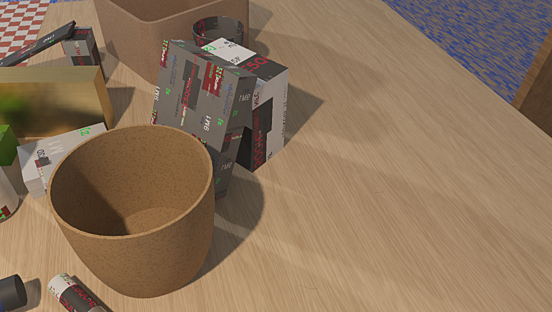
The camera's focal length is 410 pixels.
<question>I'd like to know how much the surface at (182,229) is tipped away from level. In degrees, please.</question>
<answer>89</answer>
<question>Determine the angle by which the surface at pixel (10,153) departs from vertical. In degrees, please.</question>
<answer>0</answer>
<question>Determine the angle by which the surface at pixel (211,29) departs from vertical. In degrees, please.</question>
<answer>5</answer>
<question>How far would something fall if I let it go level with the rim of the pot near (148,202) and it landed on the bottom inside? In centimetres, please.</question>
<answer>11.2</answer>
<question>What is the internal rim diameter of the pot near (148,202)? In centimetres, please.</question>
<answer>13.3</answer>
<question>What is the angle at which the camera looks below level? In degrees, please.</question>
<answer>43</answer>
